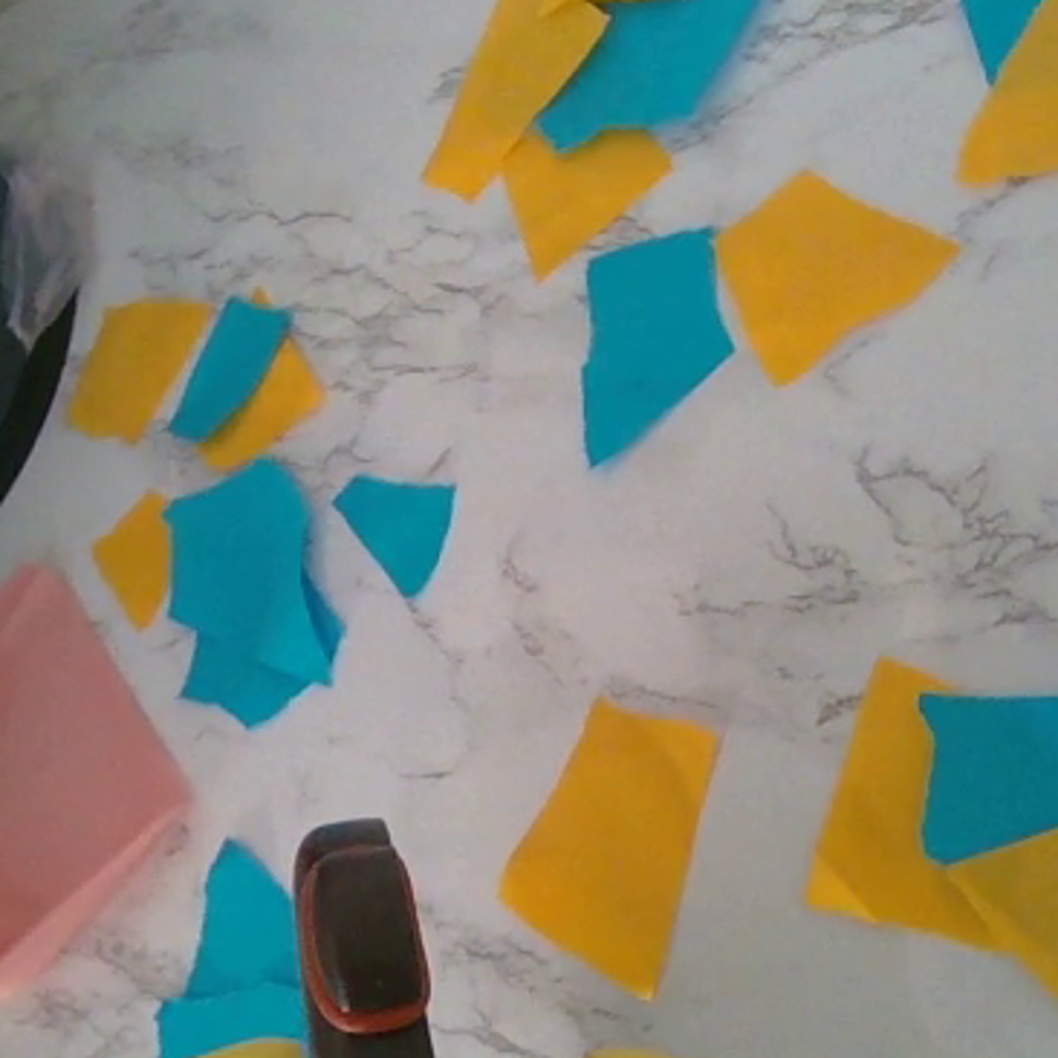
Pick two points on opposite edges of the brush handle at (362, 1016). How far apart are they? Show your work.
Physical size ≈ 1.7 cm
Edge pixels: (307, 1024), (425, 1007)
Size in the image = √((425 − 307)² + (1024 − 1007)²) = 119 px
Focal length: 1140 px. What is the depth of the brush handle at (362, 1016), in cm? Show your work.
Depth = focal length × physical size / size in the image = 1140 × 1.7 / 119 = 16.3 cm
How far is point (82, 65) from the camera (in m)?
0.54
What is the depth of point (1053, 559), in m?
0.25
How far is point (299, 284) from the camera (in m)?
0.41
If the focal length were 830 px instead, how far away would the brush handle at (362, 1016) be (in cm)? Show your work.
Depth = focal length × physical size / size in the image = 830 × 1.7 / 119 = 11.9 cm
